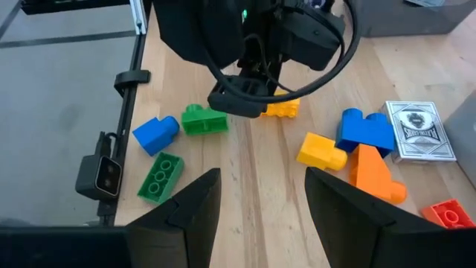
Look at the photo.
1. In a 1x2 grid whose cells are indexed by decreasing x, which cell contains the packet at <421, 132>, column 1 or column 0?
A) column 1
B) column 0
B
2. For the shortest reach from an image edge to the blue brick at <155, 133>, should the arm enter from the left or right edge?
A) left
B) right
A
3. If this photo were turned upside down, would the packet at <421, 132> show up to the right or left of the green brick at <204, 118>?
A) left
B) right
A
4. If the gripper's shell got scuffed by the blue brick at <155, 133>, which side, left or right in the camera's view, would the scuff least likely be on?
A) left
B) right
B
